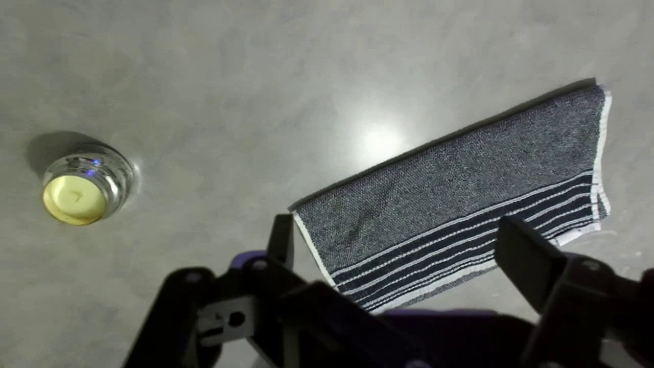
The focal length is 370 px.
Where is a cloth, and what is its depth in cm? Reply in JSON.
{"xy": [398, 229], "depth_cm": 52.1}
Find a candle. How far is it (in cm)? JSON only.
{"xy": [73, 198], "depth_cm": 37.7}
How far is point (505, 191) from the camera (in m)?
0.536
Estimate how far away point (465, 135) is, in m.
0.487
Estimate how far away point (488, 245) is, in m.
0.564
